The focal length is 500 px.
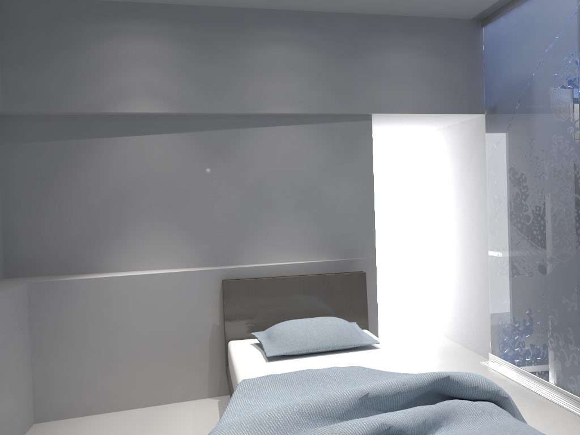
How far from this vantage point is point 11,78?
327 centimetres

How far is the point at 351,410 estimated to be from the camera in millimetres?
1976

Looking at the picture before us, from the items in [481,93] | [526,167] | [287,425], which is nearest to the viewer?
[287,425]

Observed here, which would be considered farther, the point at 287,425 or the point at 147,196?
the point at 147,196

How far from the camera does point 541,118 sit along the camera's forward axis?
3.36 metres

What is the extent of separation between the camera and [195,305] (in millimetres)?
3473

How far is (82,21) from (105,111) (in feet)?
1.99

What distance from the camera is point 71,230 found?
3463 mm

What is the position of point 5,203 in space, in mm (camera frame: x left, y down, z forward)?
(1913, -93, 3382)

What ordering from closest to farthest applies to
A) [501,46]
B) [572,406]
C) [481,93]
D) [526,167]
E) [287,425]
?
[287,425], [572,406], [526,167], [501,46], [481,93]

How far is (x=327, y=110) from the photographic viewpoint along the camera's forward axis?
3.74m

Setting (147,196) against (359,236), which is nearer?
(147,196)

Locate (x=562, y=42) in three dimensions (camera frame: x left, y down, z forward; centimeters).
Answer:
(-170, -109, 314)

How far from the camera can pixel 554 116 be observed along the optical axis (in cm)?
324

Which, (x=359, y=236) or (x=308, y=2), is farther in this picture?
(x=359, y=236)

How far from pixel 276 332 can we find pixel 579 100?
2.29 meters

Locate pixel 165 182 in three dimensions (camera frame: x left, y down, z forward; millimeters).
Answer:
(889, -248, 3574)

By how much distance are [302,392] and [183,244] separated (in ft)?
5.39

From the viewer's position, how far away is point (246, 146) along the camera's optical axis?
368cm

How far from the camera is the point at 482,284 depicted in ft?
13.7

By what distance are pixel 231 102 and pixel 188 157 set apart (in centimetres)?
50

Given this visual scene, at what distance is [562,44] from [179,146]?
2595mm

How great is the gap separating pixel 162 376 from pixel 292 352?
3.40ft
